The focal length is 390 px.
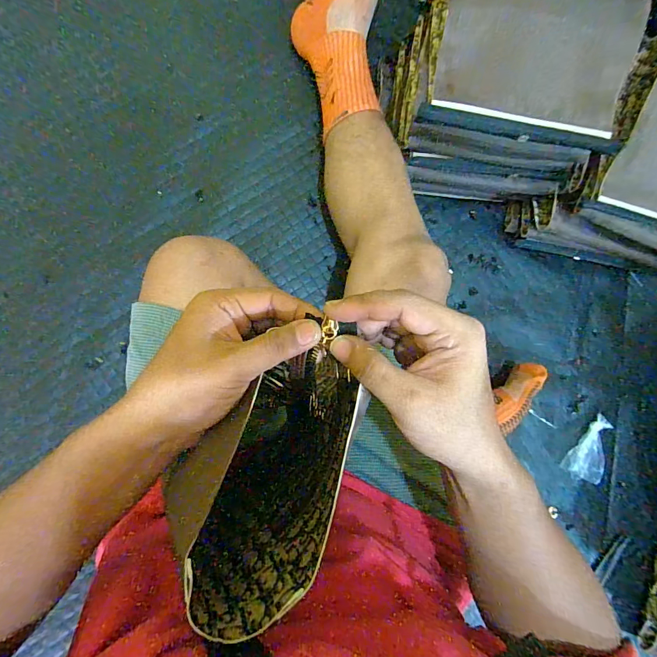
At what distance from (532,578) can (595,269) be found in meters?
0.521

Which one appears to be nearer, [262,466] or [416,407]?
[416,407]

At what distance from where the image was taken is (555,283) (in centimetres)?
63.7

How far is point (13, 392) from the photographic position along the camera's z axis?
56.5cm

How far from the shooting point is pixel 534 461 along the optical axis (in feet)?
2.070

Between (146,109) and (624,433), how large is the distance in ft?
3.055

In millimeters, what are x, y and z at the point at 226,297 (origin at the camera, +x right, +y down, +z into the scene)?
(-65, -20, 246)

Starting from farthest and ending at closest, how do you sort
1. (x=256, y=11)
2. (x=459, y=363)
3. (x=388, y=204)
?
(x=256, y=11), (x=388, y=204), (x=459, y=363)

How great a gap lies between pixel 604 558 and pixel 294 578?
650 millimetres

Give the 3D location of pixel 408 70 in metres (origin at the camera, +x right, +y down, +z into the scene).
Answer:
(0.121, -0.392, 0.589)

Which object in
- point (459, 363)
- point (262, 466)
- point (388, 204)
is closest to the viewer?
point (459, 363)

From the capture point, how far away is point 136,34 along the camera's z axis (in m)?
0.567

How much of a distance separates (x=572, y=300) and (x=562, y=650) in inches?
20.38

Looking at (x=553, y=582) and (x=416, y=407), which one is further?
(x=553, y=582)

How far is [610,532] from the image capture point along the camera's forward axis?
2.050 feet

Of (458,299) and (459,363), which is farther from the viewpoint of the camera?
(458,299)

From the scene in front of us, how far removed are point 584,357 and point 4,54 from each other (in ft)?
3.142

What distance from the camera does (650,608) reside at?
1.982ft

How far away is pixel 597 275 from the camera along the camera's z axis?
629 mm

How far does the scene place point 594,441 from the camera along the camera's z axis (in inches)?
24.34

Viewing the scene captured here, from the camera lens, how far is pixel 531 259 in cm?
62.2

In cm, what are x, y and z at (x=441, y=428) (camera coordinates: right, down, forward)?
(6.5, 5.8, 22.4)

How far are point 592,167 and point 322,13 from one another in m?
0.446
